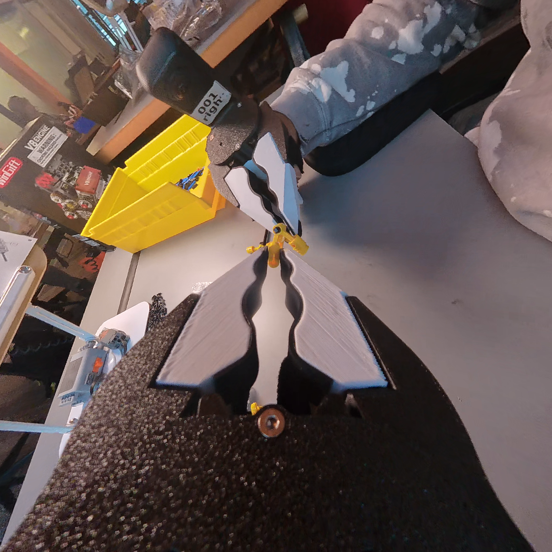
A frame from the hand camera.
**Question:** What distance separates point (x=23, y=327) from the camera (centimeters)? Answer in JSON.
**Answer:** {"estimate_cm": 158.2}

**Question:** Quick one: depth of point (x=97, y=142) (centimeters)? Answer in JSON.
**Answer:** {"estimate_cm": 68.9}

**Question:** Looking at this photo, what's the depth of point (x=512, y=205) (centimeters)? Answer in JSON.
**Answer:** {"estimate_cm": 18.6}

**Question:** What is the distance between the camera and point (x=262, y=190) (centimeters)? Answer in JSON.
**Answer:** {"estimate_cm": 24.6}

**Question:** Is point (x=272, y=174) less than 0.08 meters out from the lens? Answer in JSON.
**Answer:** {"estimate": false}

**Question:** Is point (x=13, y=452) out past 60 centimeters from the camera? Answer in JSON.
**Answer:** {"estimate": true}

